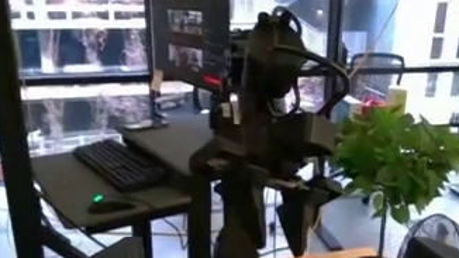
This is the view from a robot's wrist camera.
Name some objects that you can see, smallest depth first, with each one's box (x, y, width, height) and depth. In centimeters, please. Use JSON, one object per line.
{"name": "black computer mouse", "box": [87, 199, 48, 15], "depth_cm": 124.7}
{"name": "black keyboard", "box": [73, 140, 96, 53], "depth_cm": 146.0}

